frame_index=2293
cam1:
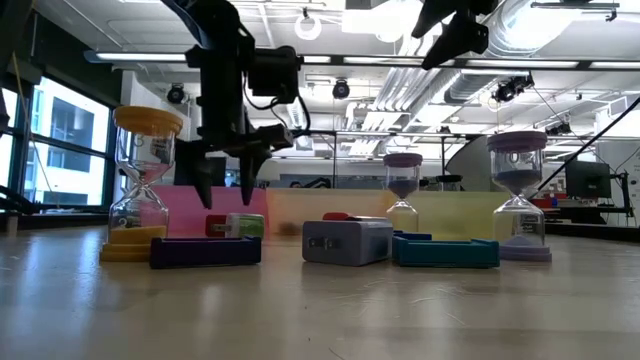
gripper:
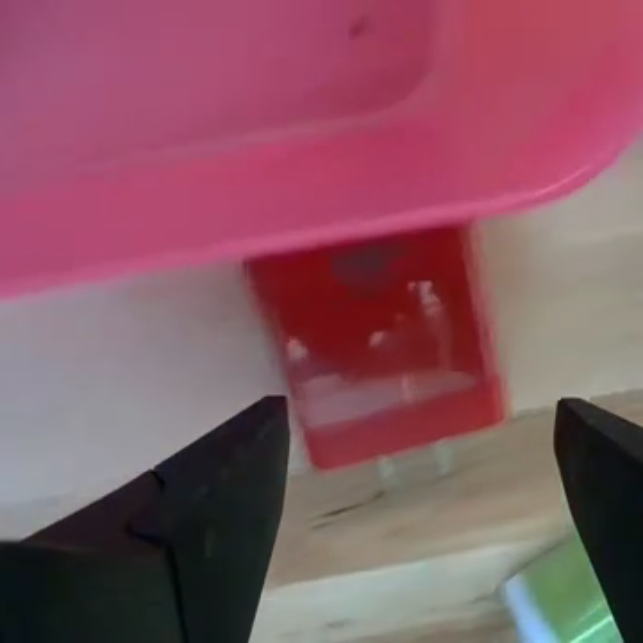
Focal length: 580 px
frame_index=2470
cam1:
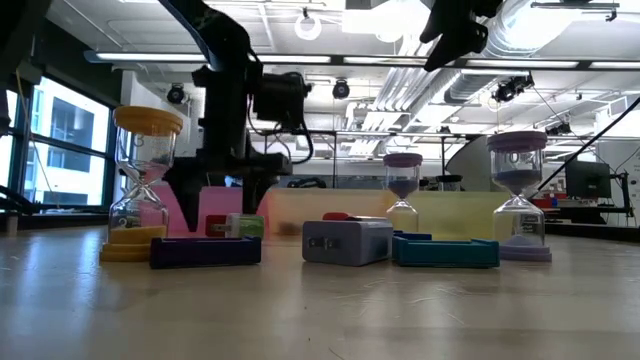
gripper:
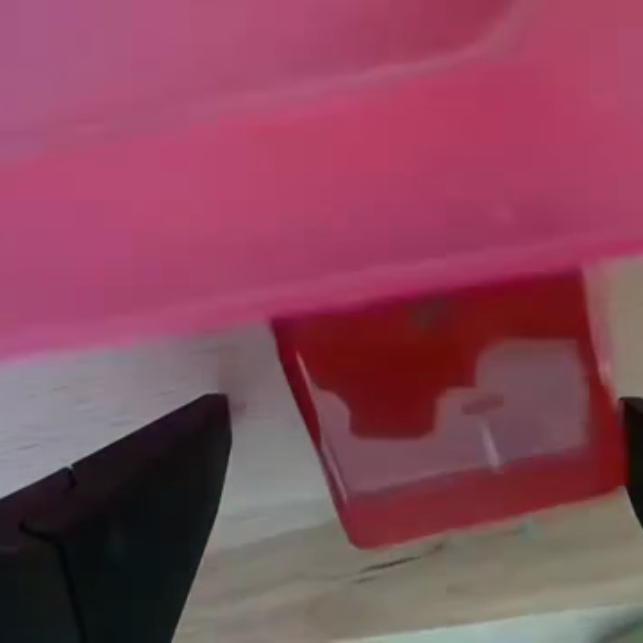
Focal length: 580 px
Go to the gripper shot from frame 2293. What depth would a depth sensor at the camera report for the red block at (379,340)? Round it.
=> 0.12 meters
